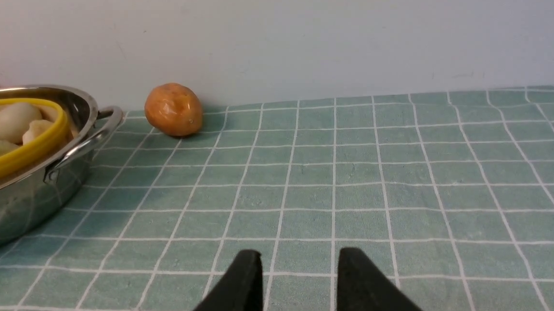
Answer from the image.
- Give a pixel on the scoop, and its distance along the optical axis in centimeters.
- The camera can't see the scoop from here.
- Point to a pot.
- [24, 198]
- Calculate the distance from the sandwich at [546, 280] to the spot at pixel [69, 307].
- This photo doesn't show any sandwich.
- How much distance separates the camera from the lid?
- I can't spot any lid.
